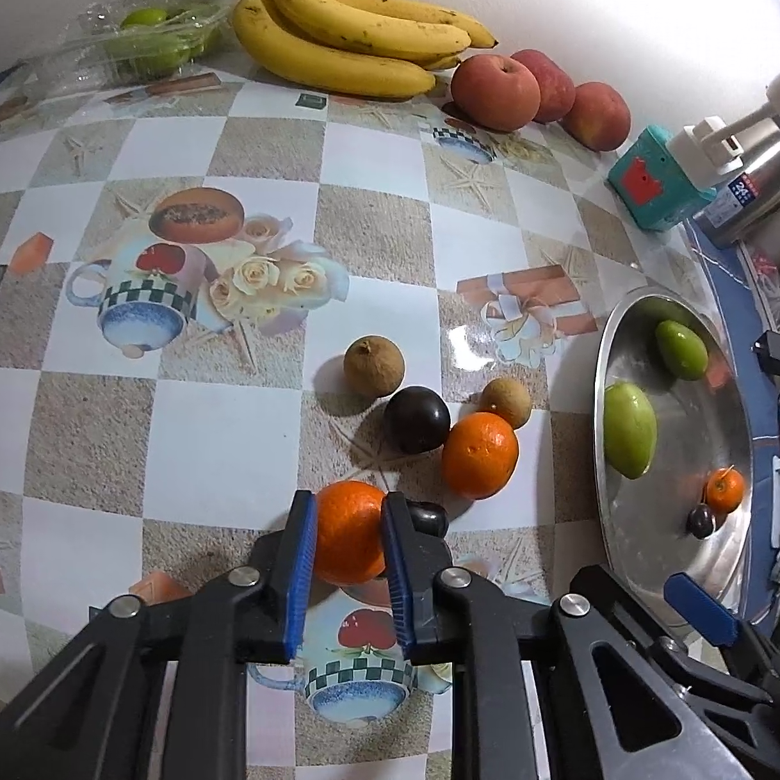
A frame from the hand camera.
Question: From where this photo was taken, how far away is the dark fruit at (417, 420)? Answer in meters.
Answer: Maybe 0.155 m.

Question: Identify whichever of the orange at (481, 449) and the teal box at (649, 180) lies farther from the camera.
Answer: The teal box is more distant.

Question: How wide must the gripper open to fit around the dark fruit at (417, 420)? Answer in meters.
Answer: I'd estimate 0.028 m.

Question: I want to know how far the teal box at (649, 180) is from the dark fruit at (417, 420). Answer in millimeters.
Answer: Best guess: 324 mm.

